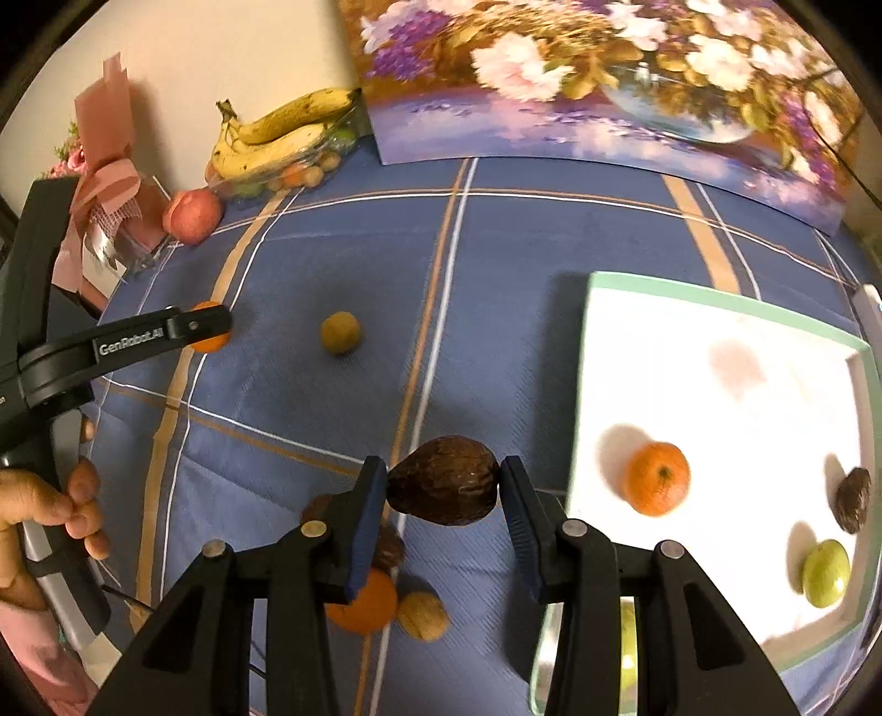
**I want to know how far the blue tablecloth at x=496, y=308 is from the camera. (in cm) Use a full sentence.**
Seen from the camera, the blue tablecloth at x=496, y=308 lies at a depth of 20.5 cm.

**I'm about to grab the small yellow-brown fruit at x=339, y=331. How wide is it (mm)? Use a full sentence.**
The width across the small yellow-brown fruit at x=339, y=331 works out to 28 mm.

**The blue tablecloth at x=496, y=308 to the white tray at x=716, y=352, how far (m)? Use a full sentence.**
The vector from the blue tablecloth at x=496, y=308 to the white tray at x=716, y=352 has a length of 0.149 m.

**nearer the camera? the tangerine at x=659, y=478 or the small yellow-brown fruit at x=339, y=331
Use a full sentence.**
From the camera's viewpoint, the closer of the tangerine at x=659, y=478 and the small yellow-brown fruit at x=339, y=331 is the tangerine.

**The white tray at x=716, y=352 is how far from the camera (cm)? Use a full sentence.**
In this image, the depth of the white tray at x=716, y=352 is roughly 16.0 cm.

